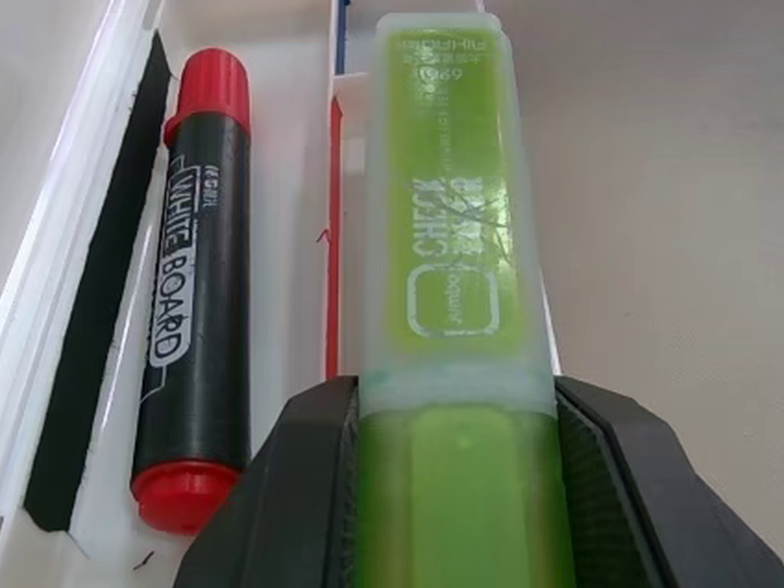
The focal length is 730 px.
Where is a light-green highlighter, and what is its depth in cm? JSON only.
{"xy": [450, 335], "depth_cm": 9.3}
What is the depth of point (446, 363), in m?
0.091
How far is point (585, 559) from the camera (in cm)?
7.7
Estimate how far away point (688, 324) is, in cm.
14.2
